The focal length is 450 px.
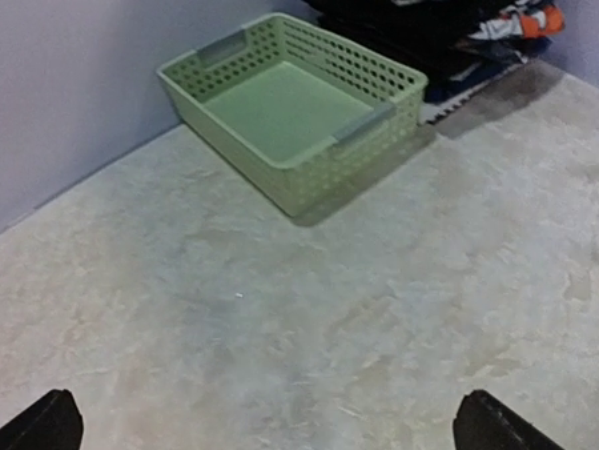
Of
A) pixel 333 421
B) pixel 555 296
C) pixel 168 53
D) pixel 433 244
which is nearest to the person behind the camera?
pixel 333 421

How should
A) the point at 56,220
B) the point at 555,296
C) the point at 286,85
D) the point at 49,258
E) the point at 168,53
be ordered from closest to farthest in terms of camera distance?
the point at 555,296, the point at 49,258, the point at 56,220, the point at 168,53, the point at 286,85

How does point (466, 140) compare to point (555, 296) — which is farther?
point (466, 140)

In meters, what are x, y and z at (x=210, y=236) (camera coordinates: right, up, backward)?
(-0.092, -0.012, -0.469)

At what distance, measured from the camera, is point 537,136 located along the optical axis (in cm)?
49.8

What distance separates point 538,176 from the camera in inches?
17.99

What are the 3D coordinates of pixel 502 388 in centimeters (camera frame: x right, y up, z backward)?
(16.2, -13.1, -32.3)

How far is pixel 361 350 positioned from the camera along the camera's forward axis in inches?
14.40

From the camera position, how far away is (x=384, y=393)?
1.110 feet

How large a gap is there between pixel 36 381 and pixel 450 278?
1.329 ft

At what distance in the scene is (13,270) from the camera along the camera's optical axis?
1.547 feet

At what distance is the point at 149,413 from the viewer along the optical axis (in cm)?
34.8

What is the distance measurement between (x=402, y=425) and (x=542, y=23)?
48.1cm

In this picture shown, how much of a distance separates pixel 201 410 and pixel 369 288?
0.592ft

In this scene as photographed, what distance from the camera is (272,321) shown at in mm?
395

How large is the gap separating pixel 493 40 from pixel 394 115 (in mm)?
148

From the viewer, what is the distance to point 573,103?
52.9cm

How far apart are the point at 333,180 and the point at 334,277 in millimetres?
108

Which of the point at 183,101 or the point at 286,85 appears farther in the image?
the point at 286,85

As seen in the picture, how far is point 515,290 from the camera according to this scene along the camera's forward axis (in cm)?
37.6

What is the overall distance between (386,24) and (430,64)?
7.0 centimetres

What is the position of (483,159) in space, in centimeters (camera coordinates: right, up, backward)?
(21.2, 7.2, -48.7)

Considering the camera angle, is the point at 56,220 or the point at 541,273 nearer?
the point at 541,273
